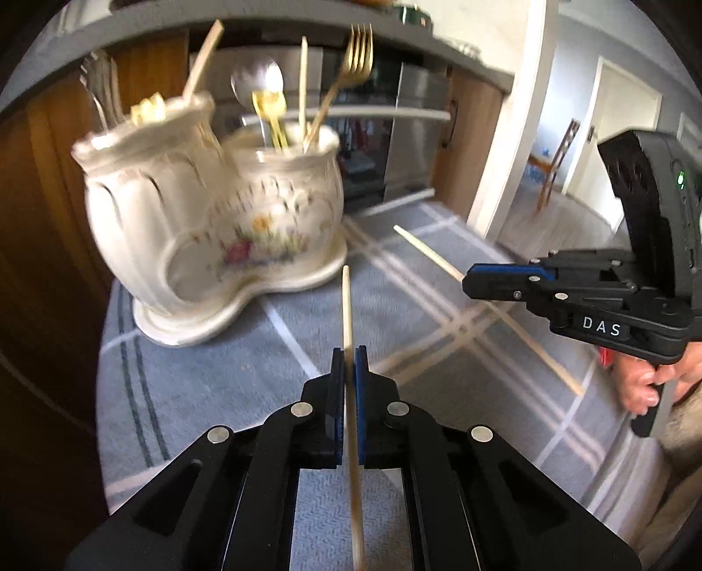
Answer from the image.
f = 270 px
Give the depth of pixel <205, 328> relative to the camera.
6.3 in

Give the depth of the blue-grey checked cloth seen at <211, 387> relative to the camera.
6.1 in

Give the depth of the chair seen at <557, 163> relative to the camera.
61.3 in

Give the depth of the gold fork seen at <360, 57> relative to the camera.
6.3 in

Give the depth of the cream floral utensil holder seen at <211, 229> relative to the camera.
4.9 in

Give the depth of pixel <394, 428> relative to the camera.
2.7 in

